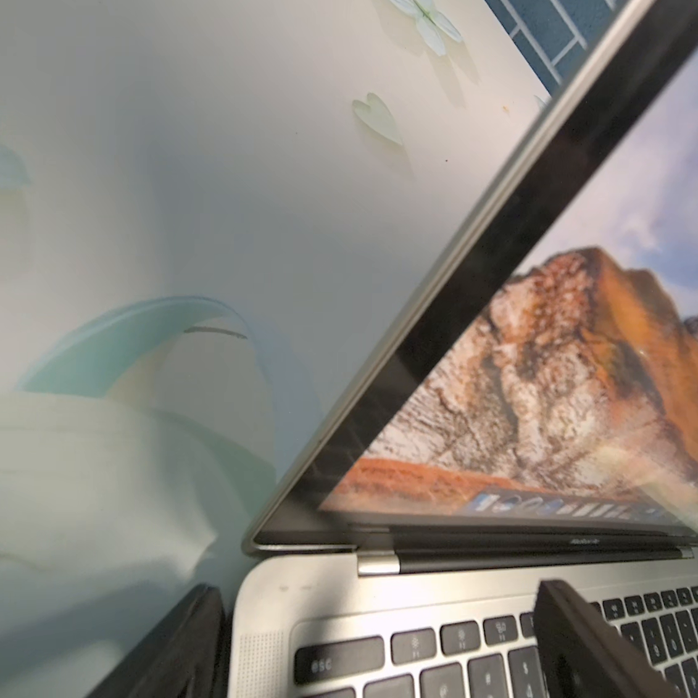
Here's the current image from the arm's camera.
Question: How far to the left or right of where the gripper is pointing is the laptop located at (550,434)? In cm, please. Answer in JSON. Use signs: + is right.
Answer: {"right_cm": 4.2}

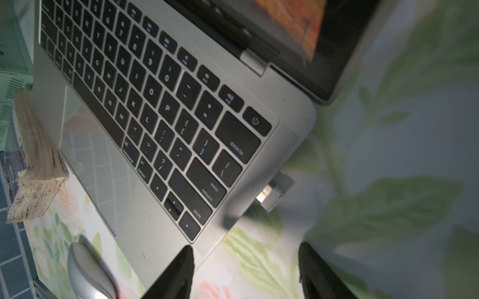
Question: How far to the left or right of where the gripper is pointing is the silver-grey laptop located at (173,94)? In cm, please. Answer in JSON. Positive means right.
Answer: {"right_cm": -4.7}

